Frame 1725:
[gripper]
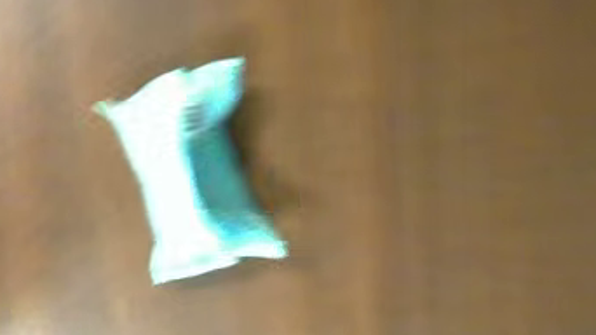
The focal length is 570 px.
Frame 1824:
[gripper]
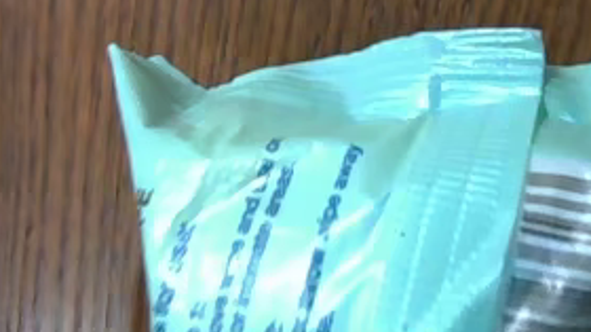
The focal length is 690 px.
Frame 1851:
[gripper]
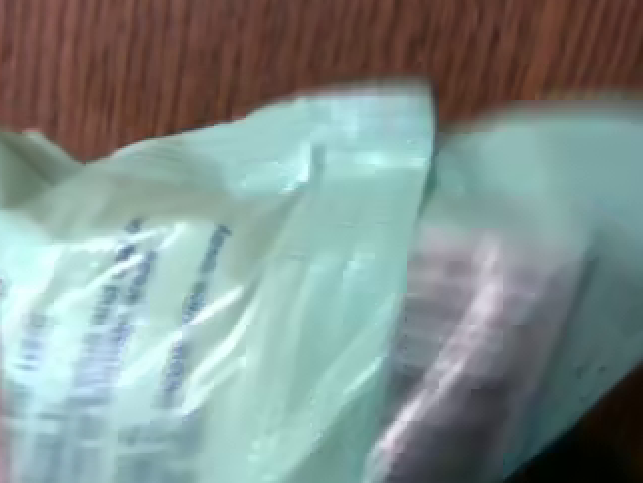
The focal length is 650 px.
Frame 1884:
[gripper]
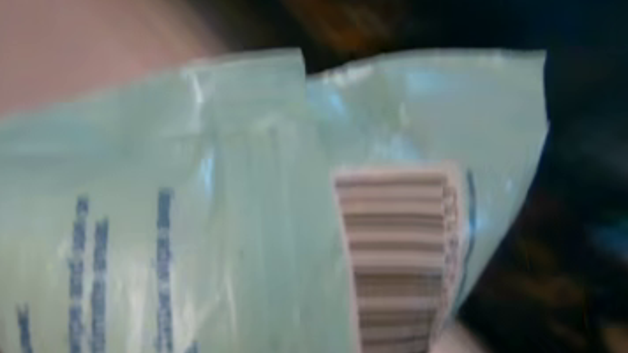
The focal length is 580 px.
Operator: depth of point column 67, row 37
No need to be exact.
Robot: 49 cm
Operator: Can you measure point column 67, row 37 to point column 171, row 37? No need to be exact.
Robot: 10 cm
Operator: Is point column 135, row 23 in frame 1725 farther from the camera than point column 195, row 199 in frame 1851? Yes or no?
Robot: Yes
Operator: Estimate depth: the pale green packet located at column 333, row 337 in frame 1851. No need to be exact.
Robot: 5 cm
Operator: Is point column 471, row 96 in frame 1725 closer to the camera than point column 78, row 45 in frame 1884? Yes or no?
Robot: Yes
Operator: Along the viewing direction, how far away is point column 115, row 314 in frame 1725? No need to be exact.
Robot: 36 cm
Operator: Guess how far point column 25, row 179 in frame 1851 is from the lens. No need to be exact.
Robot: 7 cm
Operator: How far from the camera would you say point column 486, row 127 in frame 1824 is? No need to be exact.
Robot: 7 cm
